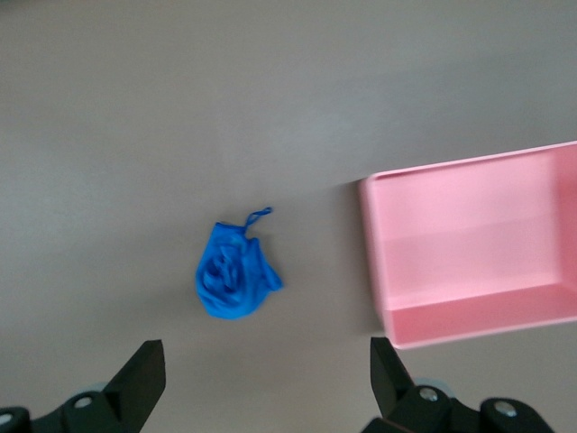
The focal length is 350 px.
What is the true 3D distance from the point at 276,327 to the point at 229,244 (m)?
0.160 meters

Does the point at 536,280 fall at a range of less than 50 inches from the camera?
yes

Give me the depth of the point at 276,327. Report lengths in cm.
57.1 centimeters

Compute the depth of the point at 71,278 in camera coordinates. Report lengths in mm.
552 millimeters

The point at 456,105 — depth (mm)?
524 millimeters

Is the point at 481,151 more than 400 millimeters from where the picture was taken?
yes

